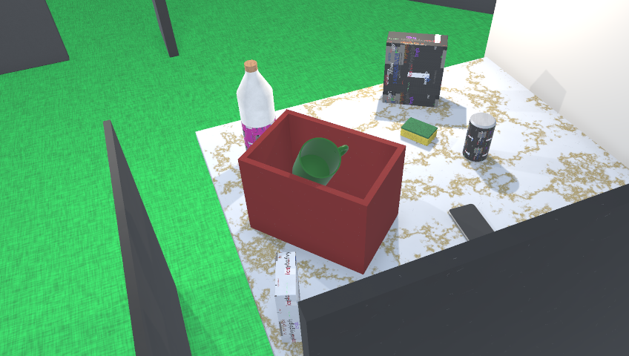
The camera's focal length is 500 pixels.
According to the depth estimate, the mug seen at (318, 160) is 113.0 cm from the camera.
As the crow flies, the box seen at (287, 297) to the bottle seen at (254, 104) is 50.5 cm.
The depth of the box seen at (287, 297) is 88.5 cm.
